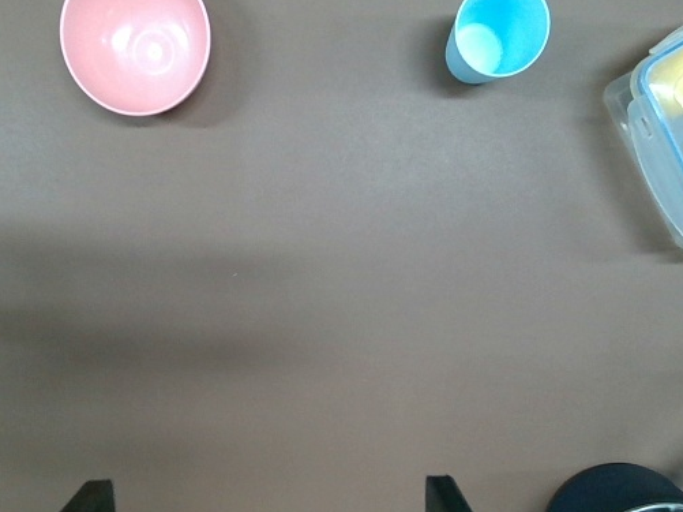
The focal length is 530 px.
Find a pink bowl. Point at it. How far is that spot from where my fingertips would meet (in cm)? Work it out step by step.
Where the fingertips would meet: pixel (272, 484), depth ≈ 16.4 cm
Pink bowl: pixel (137, 38), depth ≈ 49.8 cm
Forward = object depth - fingertip depth = 49.8 - 16.4 = 33.4 cm
Right of the fingertips ≈ -15.1 cm
Down from the fingertips ≈ -30.0 cm
Total distance = √(forward² + right² + down²) = √(33.4² + (-15.1)² + (-30.0)²) = 47.4 cm
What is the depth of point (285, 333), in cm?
55.6
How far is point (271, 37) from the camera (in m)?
0.503
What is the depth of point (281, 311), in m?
0.552
